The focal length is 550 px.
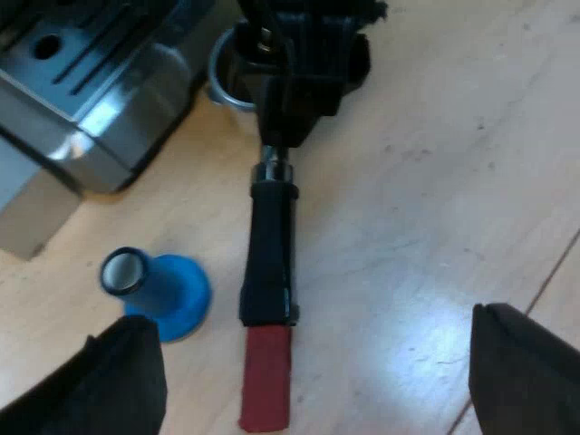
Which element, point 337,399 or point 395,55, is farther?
point 395,55

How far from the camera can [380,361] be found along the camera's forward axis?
0.30 meters

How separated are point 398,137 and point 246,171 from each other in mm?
99

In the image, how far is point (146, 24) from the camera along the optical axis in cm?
33.3

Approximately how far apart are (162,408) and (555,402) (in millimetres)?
79

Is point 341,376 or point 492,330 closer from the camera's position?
point 492,330

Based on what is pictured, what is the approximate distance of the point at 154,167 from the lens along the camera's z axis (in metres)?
0.36

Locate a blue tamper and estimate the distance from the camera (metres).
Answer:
(163, 289), 0.284 metres

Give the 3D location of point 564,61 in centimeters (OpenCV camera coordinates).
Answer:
(16.8, -10.7, 34.9)

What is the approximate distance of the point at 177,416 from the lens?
12.03 inches

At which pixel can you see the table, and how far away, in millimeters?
[435,181], 334 millimeters

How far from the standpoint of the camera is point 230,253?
0.33 m

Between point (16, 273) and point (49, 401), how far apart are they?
29.8 centimetres

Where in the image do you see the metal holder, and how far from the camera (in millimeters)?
[270, 272], 278 millimeters

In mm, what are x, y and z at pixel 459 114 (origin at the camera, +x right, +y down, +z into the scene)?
(102, -73, 346)

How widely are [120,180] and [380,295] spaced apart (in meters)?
0.17

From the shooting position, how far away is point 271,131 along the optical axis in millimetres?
269

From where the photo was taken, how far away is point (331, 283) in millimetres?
321

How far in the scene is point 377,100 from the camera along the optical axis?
35.7 cm

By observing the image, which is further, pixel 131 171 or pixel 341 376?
pixel 131 171
